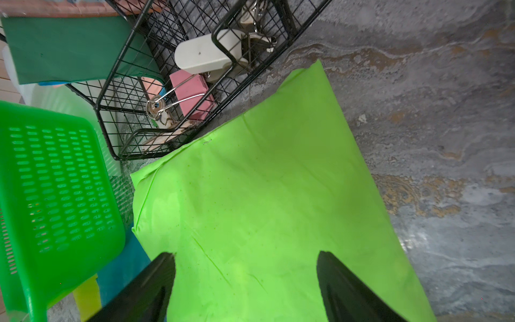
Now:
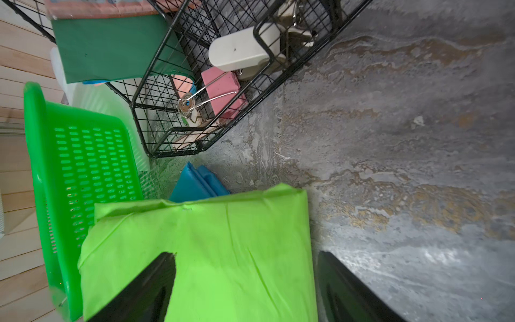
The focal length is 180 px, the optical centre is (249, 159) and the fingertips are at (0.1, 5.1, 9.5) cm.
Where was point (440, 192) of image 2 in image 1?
[381, 180]
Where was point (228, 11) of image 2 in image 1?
[195, 16]
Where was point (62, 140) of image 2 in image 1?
[19, 140]
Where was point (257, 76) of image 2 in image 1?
[222, 78]
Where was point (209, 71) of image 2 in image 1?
[177, 73]
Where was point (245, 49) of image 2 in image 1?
[209, 53]
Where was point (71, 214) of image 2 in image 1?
[33, 226]
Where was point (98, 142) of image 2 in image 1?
[62, 143]
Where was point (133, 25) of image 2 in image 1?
[96, 26]
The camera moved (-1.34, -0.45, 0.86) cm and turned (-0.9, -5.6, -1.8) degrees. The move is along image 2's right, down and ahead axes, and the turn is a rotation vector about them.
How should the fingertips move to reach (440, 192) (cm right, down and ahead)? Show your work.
Match in image 1: (381, 180)
Lens distortion: small
Without the rotation = (381, 180) rotated by (0.9, 5.6, 1.8) degrees = (409, 184)
Shift in x = 409 - 440 = -31 px
Pixels from centre = 409 - 249 = 160 px
Depth = (focal length · move right - pixels from centre · move ahead) / shift = (180 · (-1.34) - 160 · 0.86) / (-31) = (-241.2 - 137.6) / (-31) = -378.8 / (-31) = 12.2 cm
Right of the camera = (x - centre x) · depth / focal length = (440 - 249) · 12.2 / 180 = 12.9 cm
Down from the camera = (y - centre y) · depth / focal length = (192 - 159) · 12.2 / 180 = 2.2 cm
From the fingertips = (right, down, depth) - fingertips = (12.9, 2.2, 12.2) - (0.1, 5.1, 9.5) = (12.8, -2.9, 2.7) cm
Is that point where the fingertips would close? no
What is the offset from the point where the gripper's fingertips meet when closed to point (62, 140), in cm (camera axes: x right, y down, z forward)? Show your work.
Match in image 1: (19, 140)
Lens distortion: small
Without the rotation = (19, 140) rotated by (0.9, 5.6, 1.8) degrees = (61, 133)
Shift in y = 133 - 140 = -7 px, too small to triangulate
Depth ≈ 20.7 cm
Right of the camera = (x - centre x) · depth / focal length = (62 - 249) · 20.7 / 180 = -21.5 cm
Down from the camera = (y - centre y) · depth / focal length = (140 - 159) · 20.7 / 180 = -2.2 cm
From the fingertips = (right, down, depth) - fingertips = (-21.5, -2.2, 20.7) - (0.1, 5.1, 9.5) = (-21.6, -7.3, 11.2) cm
Is that point where the fingertips would close? no
